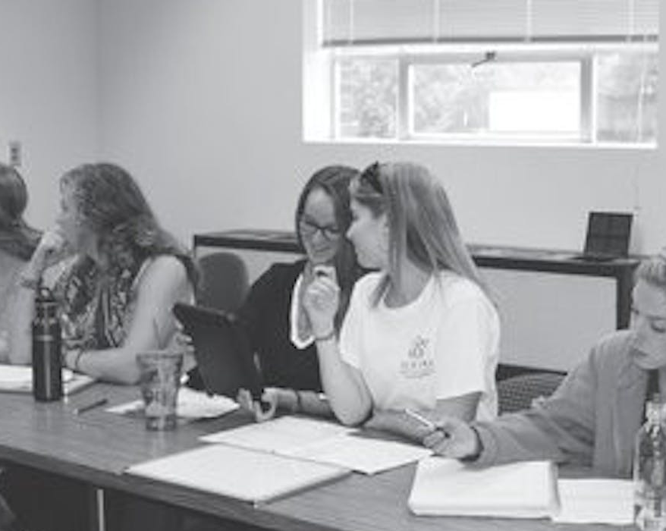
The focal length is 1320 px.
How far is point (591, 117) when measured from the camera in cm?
473

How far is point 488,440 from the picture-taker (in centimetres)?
235

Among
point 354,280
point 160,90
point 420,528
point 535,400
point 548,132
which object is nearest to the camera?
point 420,528

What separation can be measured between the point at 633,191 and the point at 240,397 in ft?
6.98

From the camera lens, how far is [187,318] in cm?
280

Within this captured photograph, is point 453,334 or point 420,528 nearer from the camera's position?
point 420,528

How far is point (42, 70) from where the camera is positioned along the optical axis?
579 centimetres

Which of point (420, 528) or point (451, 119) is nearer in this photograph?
point (420, 528)

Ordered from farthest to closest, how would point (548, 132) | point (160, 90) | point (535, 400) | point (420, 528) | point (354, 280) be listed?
point (160, 90)
point (548, 132)
point (354, 280)
point (535, 400)
point (420, 528)

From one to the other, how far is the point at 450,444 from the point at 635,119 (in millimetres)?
2581

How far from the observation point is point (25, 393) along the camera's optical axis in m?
3.11

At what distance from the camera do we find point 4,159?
564 cm

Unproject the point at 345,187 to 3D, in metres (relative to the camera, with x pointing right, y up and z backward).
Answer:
(0.03, 0.19, -3.30)

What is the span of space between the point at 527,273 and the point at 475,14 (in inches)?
40.3

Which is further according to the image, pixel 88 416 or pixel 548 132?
pixel 548 132

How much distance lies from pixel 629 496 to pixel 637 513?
0.13 meters

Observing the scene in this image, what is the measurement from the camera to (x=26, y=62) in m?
5.72

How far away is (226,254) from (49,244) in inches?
40.1

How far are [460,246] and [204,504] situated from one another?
93 centimetres

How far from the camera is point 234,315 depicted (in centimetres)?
284

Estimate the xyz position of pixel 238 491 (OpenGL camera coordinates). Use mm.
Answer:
(-159, -380, -2231)

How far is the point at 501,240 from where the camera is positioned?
4817mm

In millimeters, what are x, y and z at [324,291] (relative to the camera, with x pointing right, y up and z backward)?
(-19, -56, -2854)
